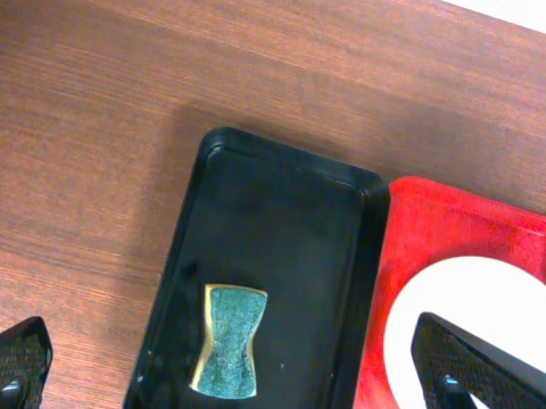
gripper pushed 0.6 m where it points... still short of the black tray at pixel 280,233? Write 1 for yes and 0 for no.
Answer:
0
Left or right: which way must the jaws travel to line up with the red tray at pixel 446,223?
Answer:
right
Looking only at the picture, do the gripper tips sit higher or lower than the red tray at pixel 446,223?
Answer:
lower
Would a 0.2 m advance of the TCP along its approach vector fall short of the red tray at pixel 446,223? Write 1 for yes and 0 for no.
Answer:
1
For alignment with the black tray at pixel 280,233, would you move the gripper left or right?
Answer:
right
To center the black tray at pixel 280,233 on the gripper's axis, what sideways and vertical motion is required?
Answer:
0.046 m to the right; 0.114 m down
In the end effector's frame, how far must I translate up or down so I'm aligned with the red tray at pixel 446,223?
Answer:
0.119 m down
